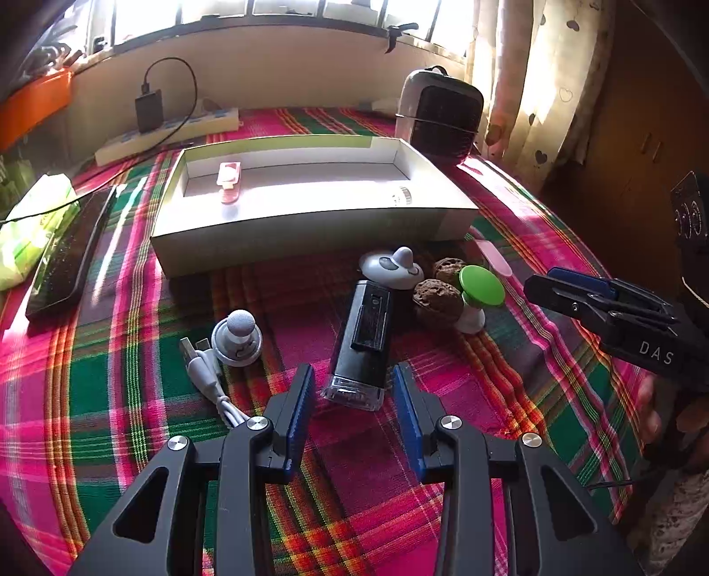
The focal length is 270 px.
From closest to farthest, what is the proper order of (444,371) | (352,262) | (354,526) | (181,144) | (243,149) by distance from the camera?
(354,526) < (444,371) < (352,262) < (243,149) < (181,144)

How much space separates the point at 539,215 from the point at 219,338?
0.43 meters

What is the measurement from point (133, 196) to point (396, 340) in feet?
0.96

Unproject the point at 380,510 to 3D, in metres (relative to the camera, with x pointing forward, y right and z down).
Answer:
(0.095, 0.012, 0.093)

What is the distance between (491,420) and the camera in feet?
0.42

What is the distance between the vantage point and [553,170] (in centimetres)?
70.6

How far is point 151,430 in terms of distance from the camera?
95 millimetres

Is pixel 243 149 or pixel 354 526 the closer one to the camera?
pixel 354 526

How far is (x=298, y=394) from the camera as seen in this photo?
92mm

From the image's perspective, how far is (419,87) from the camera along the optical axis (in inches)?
9.95

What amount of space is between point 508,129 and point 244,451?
63.5 cm

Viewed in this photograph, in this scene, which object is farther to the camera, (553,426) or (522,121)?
(522,121)

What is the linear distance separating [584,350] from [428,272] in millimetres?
165

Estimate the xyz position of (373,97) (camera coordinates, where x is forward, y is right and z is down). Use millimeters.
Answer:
(499, 45, -468)

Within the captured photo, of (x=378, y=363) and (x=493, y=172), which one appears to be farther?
(x=493, y=172)

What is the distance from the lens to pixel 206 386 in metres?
0.10

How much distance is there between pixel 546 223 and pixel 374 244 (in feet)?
0.99

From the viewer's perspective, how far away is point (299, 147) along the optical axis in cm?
24.9

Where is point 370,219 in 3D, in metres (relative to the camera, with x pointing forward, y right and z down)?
(0.174, 0.011, -0.054)

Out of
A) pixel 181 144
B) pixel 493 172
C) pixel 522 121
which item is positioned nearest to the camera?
pixel 181 144

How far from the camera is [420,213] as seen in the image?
0.609 feet

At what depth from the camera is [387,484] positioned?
10.3cm

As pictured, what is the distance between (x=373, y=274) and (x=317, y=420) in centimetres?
8.5
